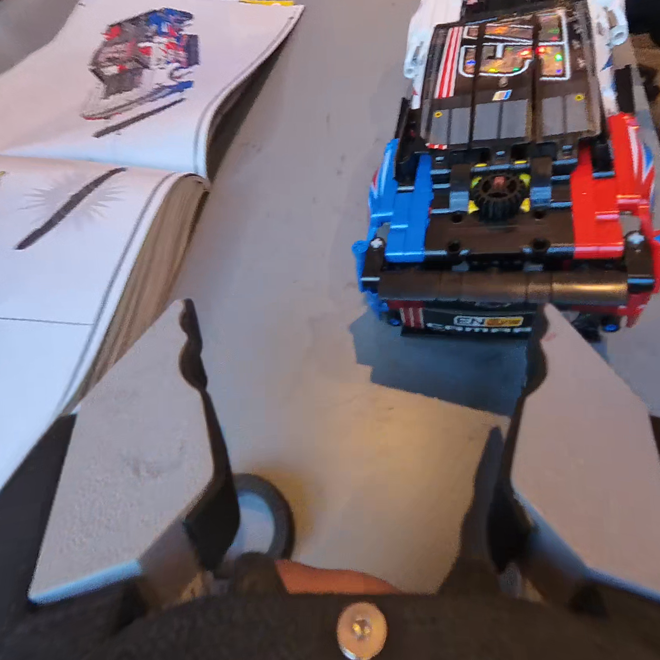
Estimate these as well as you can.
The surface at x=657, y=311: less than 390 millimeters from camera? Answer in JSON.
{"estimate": true}
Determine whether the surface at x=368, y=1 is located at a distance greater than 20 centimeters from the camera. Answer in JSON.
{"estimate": true}
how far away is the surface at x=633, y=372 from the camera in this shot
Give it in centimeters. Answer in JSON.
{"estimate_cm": 19.1}
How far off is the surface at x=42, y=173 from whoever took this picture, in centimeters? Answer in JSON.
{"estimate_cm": 24.8}
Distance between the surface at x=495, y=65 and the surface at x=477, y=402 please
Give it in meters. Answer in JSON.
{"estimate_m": 0.157}
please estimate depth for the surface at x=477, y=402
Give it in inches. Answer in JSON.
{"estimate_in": 7.5}
